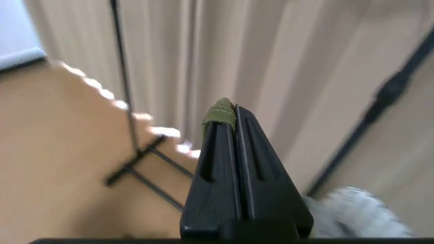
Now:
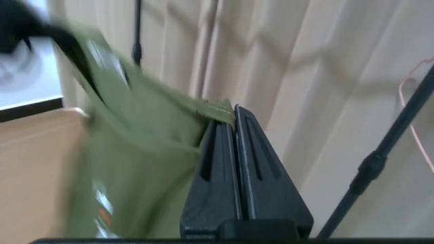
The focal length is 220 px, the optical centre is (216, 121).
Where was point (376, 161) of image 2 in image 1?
[398, 84]
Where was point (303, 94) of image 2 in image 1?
[310, 20]
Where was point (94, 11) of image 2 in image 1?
out of view
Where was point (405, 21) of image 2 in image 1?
out of view
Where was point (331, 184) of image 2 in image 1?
[336, 119]
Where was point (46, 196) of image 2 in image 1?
[50, 155]
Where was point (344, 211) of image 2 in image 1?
[354, 142]
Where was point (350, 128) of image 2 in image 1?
[361, 56]
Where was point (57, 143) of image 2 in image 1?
[50, 103]
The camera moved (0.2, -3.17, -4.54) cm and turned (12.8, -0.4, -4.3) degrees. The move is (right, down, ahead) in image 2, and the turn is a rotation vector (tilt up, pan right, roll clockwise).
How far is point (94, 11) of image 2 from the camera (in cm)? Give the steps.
Match in image 1: out of view, so can't triangulate
Depth by eye ≈ 122.1 cm
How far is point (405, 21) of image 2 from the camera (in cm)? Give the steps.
Match in image 1: out of view, so can't triangulate
Depth by eye ≈ 50.8 cm
